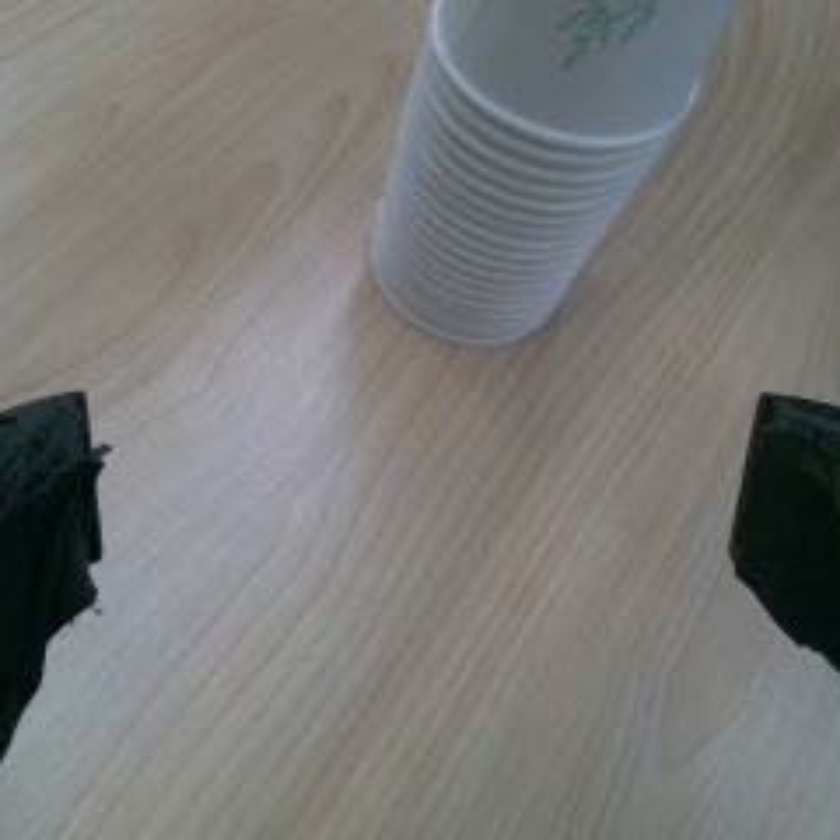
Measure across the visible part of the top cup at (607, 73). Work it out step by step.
True size: about 5.9 cm
Opposite edges: (453, 73), (701, 73)
Apparent size = 701 - 453 = 248 px
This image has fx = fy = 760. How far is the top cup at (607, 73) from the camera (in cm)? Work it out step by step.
Distance = focal length * true size / apparent size = 760 * 5.9 / 248 = 18.1 cm
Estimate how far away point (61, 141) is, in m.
0.284
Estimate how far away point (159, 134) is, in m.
0.291
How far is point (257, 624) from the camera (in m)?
0.216
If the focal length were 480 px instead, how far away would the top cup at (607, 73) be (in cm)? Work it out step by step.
Distance = focal length * true size / apparent size = 480 * 5.9 / 248 = 11.4 cm
